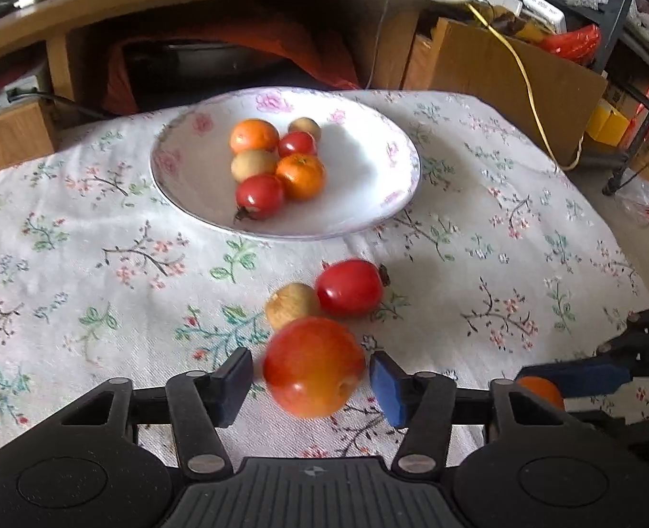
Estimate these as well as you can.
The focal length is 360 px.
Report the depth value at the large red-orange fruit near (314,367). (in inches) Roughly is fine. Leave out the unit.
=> 5
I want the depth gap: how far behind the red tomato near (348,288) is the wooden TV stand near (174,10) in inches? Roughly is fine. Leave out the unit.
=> 6
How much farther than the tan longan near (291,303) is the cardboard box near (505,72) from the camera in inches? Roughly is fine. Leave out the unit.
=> 9
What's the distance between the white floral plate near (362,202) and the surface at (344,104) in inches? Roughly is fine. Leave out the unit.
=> 4
